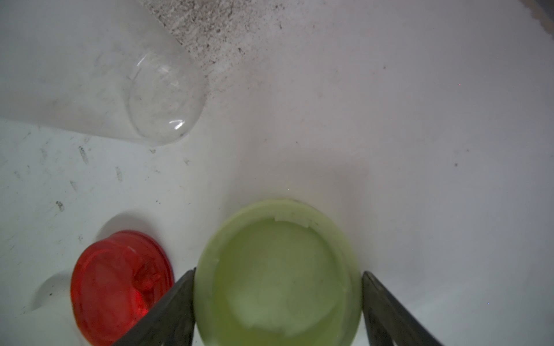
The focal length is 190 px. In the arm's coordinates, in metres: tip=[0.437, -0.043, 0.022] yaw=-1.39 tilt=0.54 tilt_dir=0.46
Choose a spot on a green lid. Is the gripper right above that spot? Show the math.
Green lid: at (278, 281)
Going straight down, the gripper lands at: (281, 279)
Offset right in the image ≈ -0.002 m
Offset up in the image ≈ -0.002 m
Image right, in the arm's axes = (cos(yaw), sin(yaw)) = (cos(-1.39), sin(-1.39)) = (0.180, -0.984)
Image up, in the arm's axes = (-sin(yaw), cos(yaw)) = (0.984, 0.180)
Move = offset right × image right + offset up × image up = -0.002 × (0.180, -0.984) + (-0.002) × (0.984, 0.180) = (-0.002, 0.002) m
Goal = tip + move = (0.437, -0.043) + (-0.002, 0.002) = (0.435, -0.041) m
Distance to move = √((-0.002)² + 0.002²) = 0.003 m
Lined up (within 0.02 m)? 0.003 < 0.02, so yes
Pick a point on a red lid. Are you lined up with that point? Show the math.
Red lid: at (122, 278)
Going straight down, the gripper lands at: (281, 279)
Offset right in the image ≈ -0.095 m
Offset up in the image ≈ -0.007 m
Image right, in the arm's axes = (cos(yaw), sin(yaw)) = (cos(-1.39), sin(-1.39)) = (0.180, -0.984)
Image up, in the arm's axes = (-sin(yaw), cos(yaw)) = (0.984, 0.180)
Move = offset right × image right + offset up × image up = -0.095 × (0.180, -0.984) + (-0.007) × (0.984, 0.180) = (-0.024, 0.092) m
Goal = tip + move = (0.437, -0.043) + (-0.024, 0.092) = (0.413, 0.049) m
Distance to move = √((-0.024)² + 0.092²) = 0.095 m
Lined up (within 0.02 m)? 0.095 ≥ 0.02, so no
